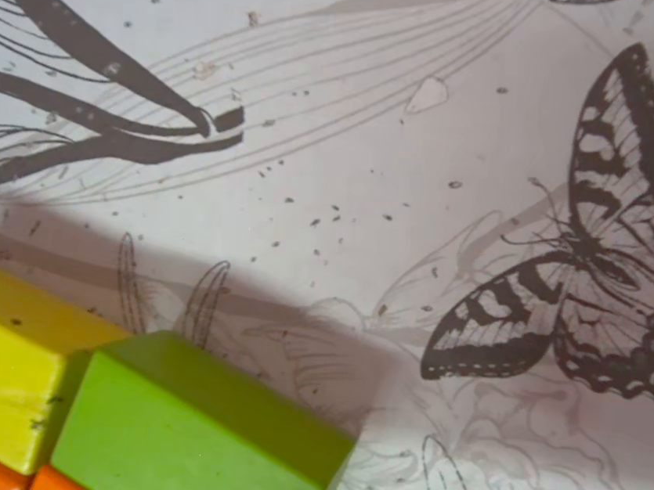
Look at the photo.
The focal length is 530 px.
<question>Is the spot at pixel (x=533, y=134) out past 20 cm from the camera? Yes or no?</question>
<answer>no</answer>
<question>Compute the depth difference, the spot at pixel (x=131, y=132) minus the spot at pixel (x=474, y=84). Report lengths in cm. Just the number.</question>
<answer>2.7</answer>
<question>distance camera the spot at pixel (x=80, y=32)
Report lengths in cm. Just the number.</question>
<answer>16.6</answer>
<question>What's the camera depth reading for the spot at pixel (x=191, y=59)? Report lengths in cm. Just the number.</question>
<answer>15.6</answer>
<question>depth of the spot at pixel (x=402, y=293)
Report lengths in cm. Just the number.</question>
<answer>13.8</answer>
